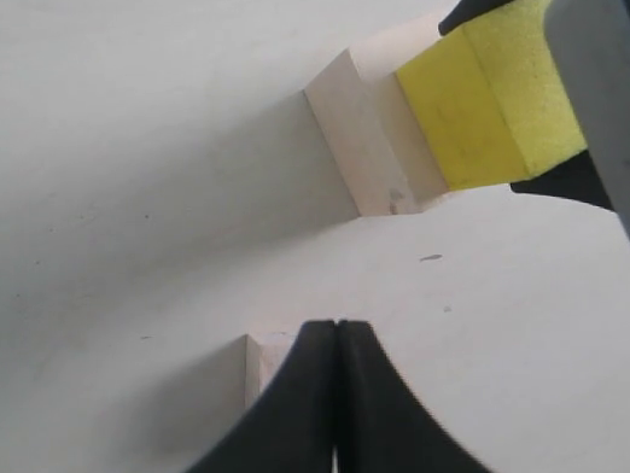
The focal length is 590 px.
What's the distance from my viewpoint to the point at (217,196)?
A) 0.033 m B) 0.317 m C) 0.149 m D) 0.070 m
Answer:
B
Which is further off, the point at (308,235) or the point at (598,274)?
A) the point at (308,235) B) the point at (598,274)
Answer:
B
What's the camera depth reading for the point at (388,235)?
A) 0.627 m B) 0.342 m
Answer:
B
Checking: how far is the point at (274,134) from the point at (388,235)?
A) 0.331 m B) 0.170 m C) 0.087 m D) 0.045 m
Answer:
C
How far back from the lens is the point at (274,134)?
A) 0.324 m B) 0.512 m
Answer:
A
